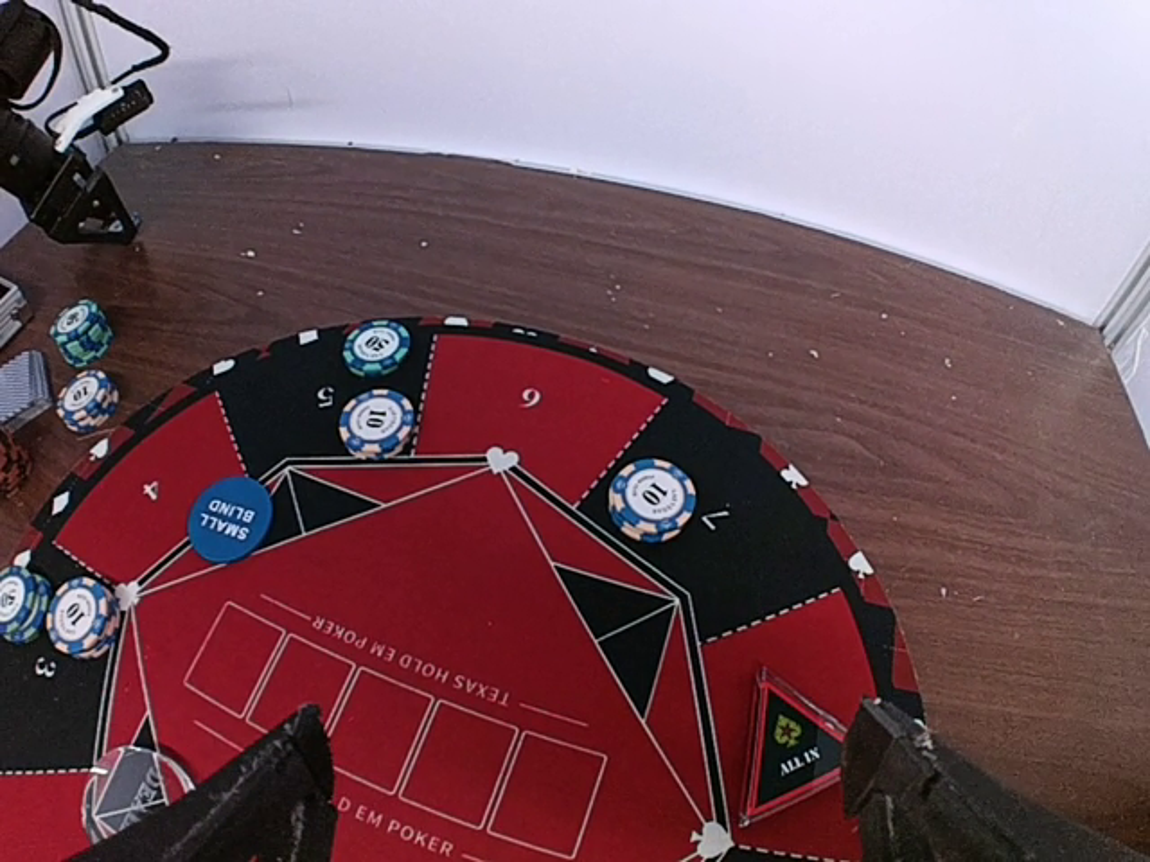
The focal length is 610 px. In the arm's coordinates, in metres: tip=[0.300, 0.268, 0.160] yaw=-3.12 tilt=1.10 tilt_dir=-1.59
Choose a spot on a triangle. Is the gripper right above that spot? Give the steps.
Triangle: at (608, 606)
Spot straight below the gripper: (570, 805)
Error right in the picture ≈ 0.017 m
Error up in the picture ≈ 0.088 m
Picture right, in the arm's axes = (cos(yaw), sin(yaw)) = (cos(-3.12), sin(-3.12)) = (-1.000, -0.022)
Picture up, in the arm's axes = (-sin(yaw), cos(yaw)) = (0.022, -1.000)
Move = error right · picture right + error up · picture up = 0.017 · (-1.000, -0.022) + 0.088 · (0.022, -1.000) = (-0.015, -0.088) m
Goal = tip + move = (0.300, 0.268) + (-0.015, -0.088) = (0.285, 0.180) m
Distance to move = √((-0.015)² + (-0.088)²) = 0.089 m
Lined up (within 0.02 m)? 0.089 ≥ 0.02, so no
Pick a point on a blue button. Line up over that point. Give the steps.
Blue button: at (229, 519)
Spot straight below the gripper: (570, 805)
Error right in the picture ≈ -0.170 m
Error up in the picture ≈ 0.118 m
Picture right, in the arm's axes = (cos(yaw), sin(yaw)) = (cos(-3.12), sin(-3.12)) = (-1.000, -0.022)
Picture up, in the arm's axes = (-sin(yaw), cos(yaw)) = (0.022, -1.000)
Move = error right · picture right + error up · picture up = -0.170 · (-1.000, -0.022) + 0.118 · (0.022, -1.000) = (0.173, -0.114) m
Goal = tip + move = (0.300, 0.268) + (0.173, -0.114) = (0.473, 0.154) m
Distance to move = √(0.173² + (-0.114)²) = 0.207 m
Already lined up (within 0.02 m)? 0.207 ≥ 0.02, so no
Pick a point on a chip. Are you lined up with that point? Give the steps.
Chip: at (653, 498)
Spot straight below the gripper: (570, 805)
Error right in the picture ≈ 0.039 m
Error up in the picture ≈ 0.139 m
Picture right, in the arm's axes = (cos(yaw), sin(yaw)) = (cos(-3.12), sin(-3.12)) = (-1.000, -0.022)
Picture up, in the arm's axes = (-sin(yaw), cos(yaw)) = (0.022, -1.000)
Move = error right · picture right + error up · picture up = 0.039 · (-1.000, -0.022) + 0.139 · (0.022, -1.000) = (-0.036, -0.140) m
Goal = tip + move = (0.300, 0.268) + (-0.036, -0.140) = (0.264, 0.128) m
Distance to move = √((-0.036)² + (-0.140)²) = 0.145 m
Lined up (within 0.02 m)? 0.145 ≥ 0.02, so no
